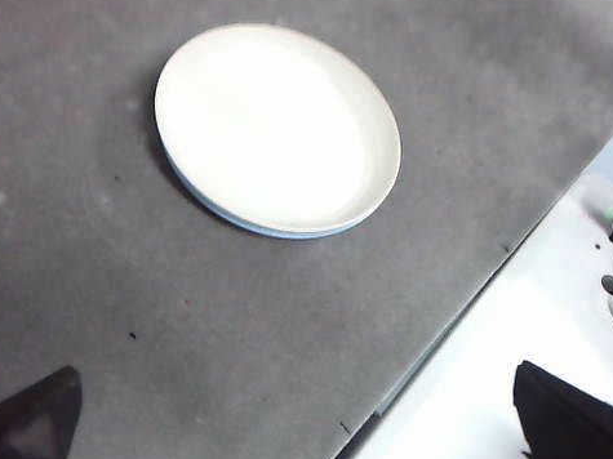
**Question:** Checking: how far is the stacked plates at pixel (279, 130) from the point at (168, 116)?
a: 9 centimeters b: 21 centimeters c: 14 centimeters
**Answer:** a

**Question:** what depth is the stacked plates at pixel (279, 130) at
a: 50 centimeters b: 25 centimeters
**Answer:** a

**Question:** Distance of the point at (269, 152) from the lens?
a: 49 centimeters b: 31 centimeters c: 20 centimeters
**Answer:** a

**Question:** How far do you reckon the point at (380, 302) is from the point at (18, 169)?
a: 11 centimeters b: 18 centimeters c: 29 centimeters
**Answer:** c

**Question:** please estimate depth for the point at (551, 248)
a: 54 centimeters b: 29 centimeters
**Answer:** a

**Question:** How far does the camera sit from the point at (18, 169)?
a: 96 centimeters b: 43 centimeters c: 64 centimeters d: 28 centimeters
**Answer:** b

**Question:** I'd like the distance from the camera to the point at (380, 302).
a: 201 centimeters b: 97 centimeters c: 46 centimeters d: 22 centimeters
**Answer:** c

